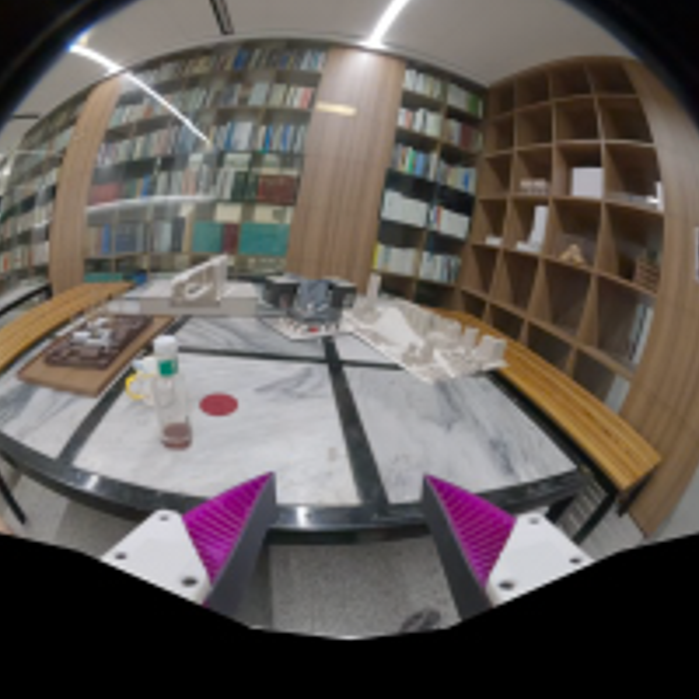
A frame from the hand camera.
### Find the depth of the spot at (148, 330). In cm, please. Just the number.
92.5

### What distance separates the spot at (138, 393) from the camera (cm)? Just the number.
59.1

### Find the depth of the marble-topped table at (309, 421). In cm, please. Just the number.
64.9

